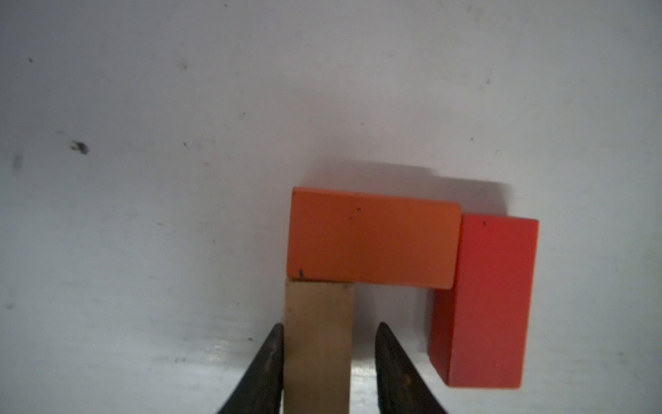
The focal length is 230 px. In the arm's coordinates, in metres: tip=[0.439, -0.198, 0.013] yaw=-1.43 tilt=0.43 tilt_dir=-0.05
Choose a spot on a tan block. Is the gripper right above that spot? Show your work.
Tan block: at (317, 344)
Where the gripper would land: (329, 333)
Error right in the image ~ -0.005 m
Error up in the image ~ 0.006 m, after correcting for the viewing angle (in raw pixels, the point is below the landing spot)
Image right, in the arm's axes = (cos(yaw), sin(yaw)) = (cos(-1.43), sin(-1.43)) = (0.140, -0.990)
Image up, in the arm's axes = (-sin(yaw), cos(yaw)) = (0.990, 0.140)
Move = error right * image right + error up * image up = -0.005 * (0.140, -0.990) + 0.006 * (0.990, 0.140) = (0.005, 0.006) m
Target = tip + move = (0.439, -0.198) + (0.005, 0.006) = (0.444, -0.192) m
Length of the move = sqrt(0.005**2 + 0.006**2) = 0.008 m
Lined up (within 0.02 m)? 0.008 < 0.02, so yes
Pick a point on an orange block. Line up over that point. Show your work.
Orange block: at (372, 238)
Where the gripper would land: (329, 333)
Error right in the image ~ 0.013 m
Error up in the image ~ 0.041 m
Image right, in the arm's axes = (cos(yaw), sin(yaw)) = (cos(-1.43), sin(-1.43)) = (0.140, -0.990)
Image up, in the arm's axes = (-sin(yaw), cos(yaw)) = (0.990, 0.140)
Move = error right * image right + error up * image up = 0.013 * (0.140, -0.990) + 0.041 * (0.990, 0.140) = (0.042, -0.007) m
Target = tip + move = (0.439, -0.198) + (0.042, -0.007) = (0.481, -0.205) m
Length of the move = sqrt(0.042**2 + (-0.007)**2) = 0.043 m
Lined up before moving (within 0.02 m)? 0.043 >= 0.02, so no
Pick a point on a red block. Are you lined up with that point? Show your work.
Red block: at (488, 304)
Where the gripper would land: (329, 333)
Error right in the image ~ 0.054 m
Error up in the image ~ 0.018 m
Image right, in the arm's axes = (cos(yaw), sin(yaw)) = (cos(-1.43), sin(-1.43)) = (0.140, -0.990)
Image up, in the arm's axes = (-sin(yaw), cos(yaw)) = (0.990, 0.140)
Move = error right * image right + error up * image up = 0.054 * (0.140, -0.990) + 0.018 * (0.990, 0.140) = (0.025, -0.051) m
Target = tip + move = (0.439, -0.198) + (0.025, -0.051) = (0.464, -0.249) m
Length of the move = sqrt(0.025**2 + (-0.051)**2) = 0.057 m
Lined up (within 0.02 m)? 0.057 >= 0.02, so no
